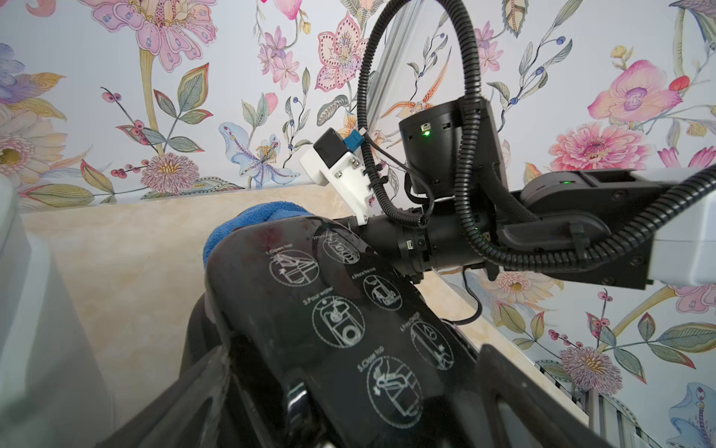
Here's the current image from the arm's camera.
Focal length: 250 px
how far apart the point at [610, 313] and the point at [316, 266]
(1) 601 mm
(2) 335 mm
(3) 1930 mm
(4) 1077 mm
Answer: (1)
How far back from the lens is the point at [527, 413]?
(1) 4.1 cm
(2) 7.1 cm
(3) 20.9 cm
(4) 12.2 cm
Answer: (2)
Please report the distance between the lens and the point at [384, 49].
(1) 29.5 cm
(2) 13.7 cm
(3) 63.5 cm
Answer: (3)
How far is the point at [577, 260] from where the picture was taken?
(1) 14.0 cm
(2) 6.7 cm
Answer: (1)
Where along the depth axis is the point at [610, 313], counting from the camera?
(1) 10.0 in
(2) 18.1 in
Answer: (2)
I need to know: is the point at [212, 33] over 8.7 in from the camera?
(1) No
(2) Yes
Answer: (2)
